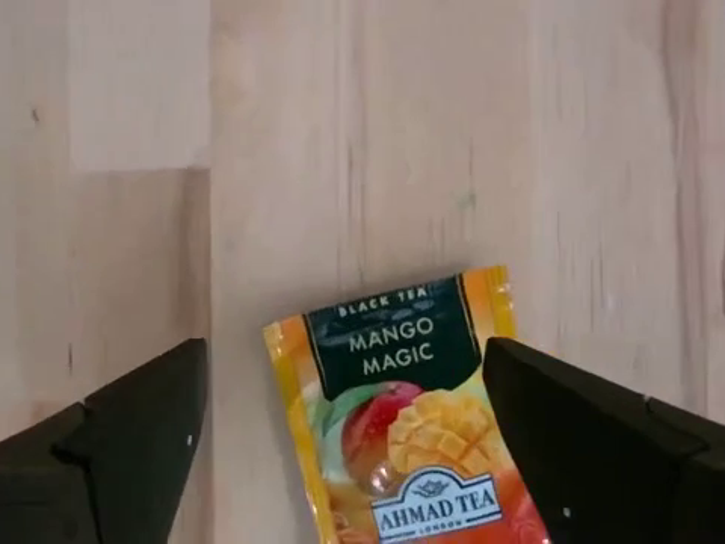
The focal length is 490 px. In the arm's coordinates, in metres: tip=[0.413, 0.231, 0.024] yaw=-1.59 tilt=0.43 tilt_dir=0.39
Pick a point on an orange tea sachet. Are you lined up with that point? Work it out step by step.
Orange tea sachet: at (414, 431)
Spot straight below the gripper: (367, 344)
Offset right in the picture: about 0.012 m
Offset up in the picture: about -0.023 m
Picture right, in the arm's axes = (cos(yaw), sin(yaw)) = (cos(-1.59), sin(-1.59)) = (-0.019, -1.000)
Picture up, in the arm's axes = (-sin(yaw), cos(yaw)) = (1.000, -0.019)
Move = offset right * picture right + offset up * picture up = 0.012 * (-0.019, -1.000) + (-0.023) * (1.000, -0.019) = (-0.023, -0.012) m
New position = tip + move = (0.413, 0.231) + (-0.023, -0.012) = (0.390, 0.219) m
Distance to move = sqrt((-0.023)^2 + (-0.012)^2) = 0.026 m
Lined up (within 0.02 m)? 0.026 >= 0.02, so no
